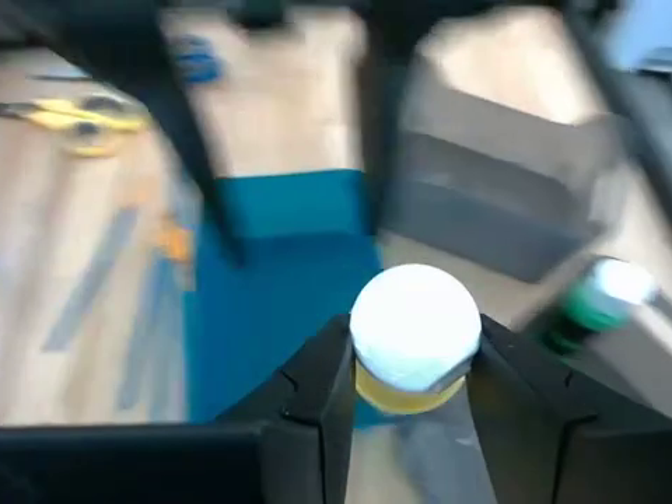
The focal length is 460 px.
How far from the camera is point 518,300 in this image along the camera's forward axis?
35.9cm

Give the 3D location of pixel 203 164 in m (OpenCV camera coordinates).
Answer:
(-0.038, -0.025, 0.133)

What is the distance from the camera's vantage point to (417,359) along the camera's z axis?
0.284 feet

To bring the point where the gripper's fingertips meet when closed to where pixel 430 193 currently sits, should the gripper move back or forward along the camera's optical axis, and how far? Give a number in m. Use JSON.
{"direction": "forward", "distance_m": 0.217}

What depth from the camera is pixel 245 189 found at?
0.34 meters

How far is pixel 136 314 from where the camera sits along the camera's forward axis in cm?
35.5

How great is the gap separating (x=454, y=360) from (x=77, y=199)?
1.368ft

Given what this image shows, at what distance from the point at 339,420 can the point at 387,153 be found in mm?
89

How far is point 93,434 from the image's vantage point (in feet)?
0.12

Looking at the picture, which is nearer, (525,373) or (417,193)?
(525,373)

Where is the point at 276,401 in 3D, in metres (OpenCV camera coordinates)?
(-0.008, 0.021, 0.064)

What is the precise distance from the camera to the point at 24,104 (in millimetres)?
471

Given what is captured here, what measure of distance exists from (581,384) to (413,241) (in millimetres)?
324

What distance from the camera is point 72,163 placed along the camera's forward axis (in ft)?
1.42

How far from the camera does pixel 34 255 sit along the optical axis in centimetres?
38.2

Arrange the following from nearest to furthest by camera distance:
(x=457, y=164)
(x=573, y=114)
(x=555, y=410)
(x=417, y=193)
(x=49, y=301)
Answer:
(x=555, y=410)
(x=417, y=193)
(x=49, y=301)
(x=457, y=164)
(x=573, y=114)

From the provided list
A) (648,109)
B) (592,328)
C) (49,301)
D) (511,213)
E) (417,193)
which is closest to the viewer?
(592,328)

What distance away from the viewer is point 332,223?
1.242 ft

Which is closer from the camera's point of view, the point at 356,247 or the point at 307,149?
the point at 356,247

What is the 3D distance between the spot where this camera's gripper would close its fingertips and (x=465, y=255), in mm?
281

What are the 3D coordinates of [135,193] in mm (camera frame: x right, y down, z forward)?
(-179, -52, 415)

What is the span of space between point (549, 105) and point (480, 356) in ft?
1.56

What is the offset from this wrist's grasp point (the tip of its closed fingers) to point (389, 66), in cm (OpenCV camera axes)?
(-0.1, -7.3, 2.3)

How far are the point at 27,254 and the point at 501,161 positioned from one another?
0.43m

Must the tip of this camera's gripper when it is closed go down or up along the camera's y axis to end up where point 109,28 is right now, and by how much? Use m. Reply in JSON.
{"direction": "up", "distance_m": 0.072}

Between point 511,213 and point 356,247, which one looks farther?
point 356,247

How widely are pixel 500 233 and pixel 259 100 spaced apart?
0.951ft
